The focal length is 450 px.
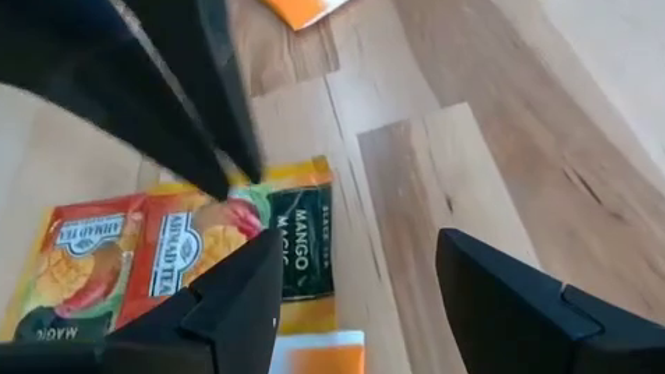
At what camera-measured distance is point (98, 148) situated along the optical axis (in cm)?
22.0

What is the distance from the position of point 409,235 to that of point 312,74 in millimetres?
94

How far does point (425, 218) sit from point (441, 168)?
2.0cm

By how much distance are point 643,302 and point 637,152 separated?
4.9cm

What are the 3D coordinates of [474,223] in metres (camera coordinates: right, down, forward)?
(0.046, 0.012, 0.147)

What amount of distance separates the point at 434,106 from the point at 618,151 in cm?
6.4

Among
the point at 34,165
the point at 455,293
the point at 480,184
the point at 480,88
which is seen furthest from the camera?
the point at 34,165

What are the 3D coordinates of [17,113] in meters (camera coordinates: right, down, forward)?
(-0.186, -0.043, 0.259)

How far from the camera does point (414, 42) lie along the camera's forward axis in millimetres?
199

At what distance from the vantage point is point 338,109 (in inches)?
7.50

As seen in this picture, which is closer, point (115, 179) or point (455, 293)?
point (455, 293)

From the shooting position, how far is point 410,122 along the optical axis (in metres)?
0.176

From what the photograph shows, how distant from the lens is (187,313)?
2.57 inches

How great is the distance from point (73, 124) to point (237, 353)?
218mm

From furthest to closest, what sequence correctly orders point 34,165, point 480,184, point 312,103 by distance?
1. point 34,165
2. point 312,103
3. point 480,184

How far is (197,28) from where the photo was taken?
0.339 ft

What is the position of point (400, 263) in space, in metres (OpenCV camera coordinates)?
(0.022, 0.024, 0.146)

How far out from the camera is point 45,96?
0.358 feet

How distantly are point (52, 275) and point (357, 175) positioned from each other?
0.131 m

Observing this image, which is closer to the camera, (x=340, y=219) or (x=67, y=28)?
(x=67, y=28)

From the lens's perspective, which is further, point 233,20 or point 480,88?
point 233,20

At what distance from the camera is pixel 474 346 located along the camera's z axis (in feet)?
0.288

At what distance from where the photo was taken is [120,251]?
178mm
